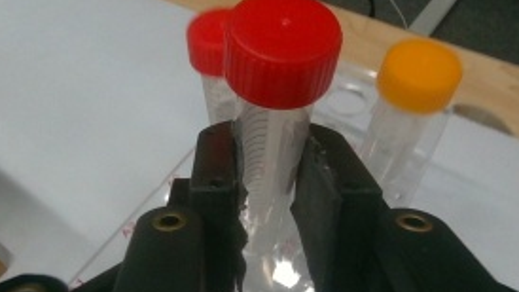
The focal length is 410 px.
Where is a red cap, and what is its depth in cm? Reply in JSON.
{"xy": [285, 31], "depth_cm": 6.0}
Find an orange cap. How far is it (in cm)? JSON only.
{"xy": [421, 69], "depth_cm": 11.1}
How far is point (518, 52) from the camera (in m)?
1.235
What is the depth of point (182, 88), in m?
0.288
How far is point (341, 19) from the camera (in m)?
0.365
